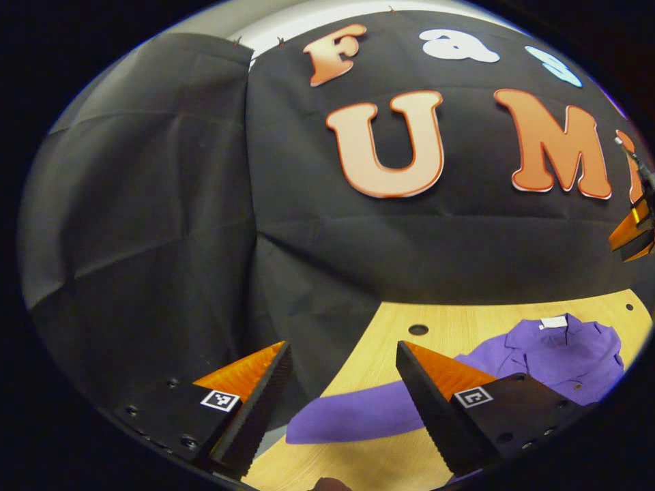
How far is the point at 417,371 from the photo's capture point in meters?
0.097

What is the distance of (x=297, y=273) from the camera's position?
830 mm

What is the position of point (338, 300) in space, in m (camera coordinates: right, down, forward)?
(0.039, 0.239, 0.812)

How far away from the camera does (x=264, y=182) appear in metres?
0.764

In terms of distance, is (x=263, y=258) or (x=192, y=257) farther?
(x=263, y=258)

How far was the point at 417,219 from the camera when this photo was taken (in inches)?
22.65

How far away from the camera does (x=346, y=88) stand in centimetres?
51.7

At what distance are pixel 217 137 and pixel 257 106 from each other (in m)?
0.236

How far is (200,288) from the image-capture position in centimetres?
58.4

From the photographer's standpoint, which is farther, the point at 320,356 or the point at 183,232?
the point at 320,356

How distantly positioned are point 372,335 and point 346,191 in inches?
19.17

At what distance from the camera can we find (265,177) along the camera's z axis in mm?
755

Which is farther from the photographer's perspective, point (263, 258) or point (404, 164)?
point (263, 258)

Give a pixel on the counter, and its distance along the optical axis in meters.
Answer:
(383,327), 0.584 meters

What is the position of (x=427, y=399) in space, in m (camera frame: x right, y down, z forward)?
(0.048, 0.087, 0.073)

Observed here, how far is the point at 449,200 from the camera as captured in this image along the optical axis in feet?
1.656

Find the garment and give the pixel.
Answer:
[560, 358]

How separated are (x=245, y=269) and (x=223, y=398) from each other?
0.746 metres

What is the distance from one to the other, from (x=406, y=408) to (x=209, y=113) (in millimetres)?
1055
